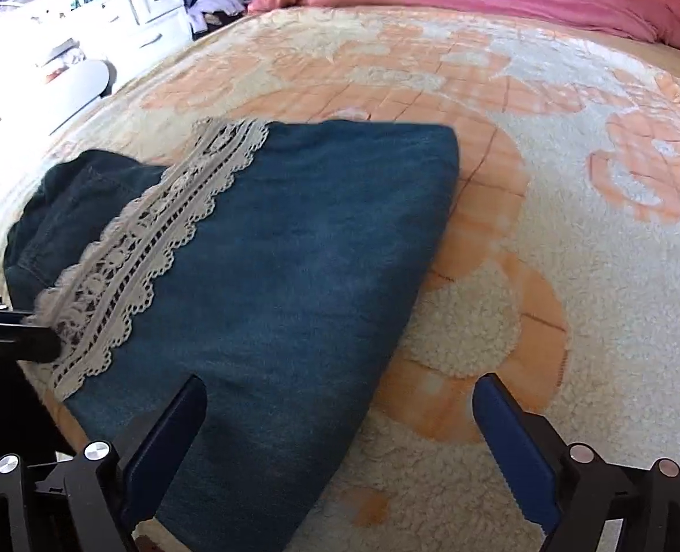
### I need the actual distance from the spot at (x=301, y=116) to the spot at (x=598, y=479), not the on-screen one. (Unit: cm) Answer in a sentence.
The spot at (x=301, y=116) and the spot at (x=598, y=479) sit about 31.5 cm from each other.

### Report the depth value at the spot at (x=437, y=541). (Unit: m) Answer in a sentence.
The distance from the camera to the spot at (x=437, y=541) is 0.090 m.

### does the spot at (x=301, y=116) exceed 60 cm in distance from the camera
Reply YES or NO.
NO

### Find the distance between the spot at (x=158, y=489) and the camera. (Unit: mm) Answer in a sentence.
Looking through the camera, the spot at (x=158, y=489) is about 68 mm away.

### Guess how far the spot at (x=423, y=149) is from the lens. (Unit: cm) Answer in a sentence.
Along the camera's viewing axis, the spot at (x=423, y=149) is 18.0 cm out.

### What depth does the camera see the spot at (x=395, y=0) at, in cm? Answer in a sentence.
Seen from the camera, the spot at (x=395, y=0) lies at a depth of 62.9 cm.

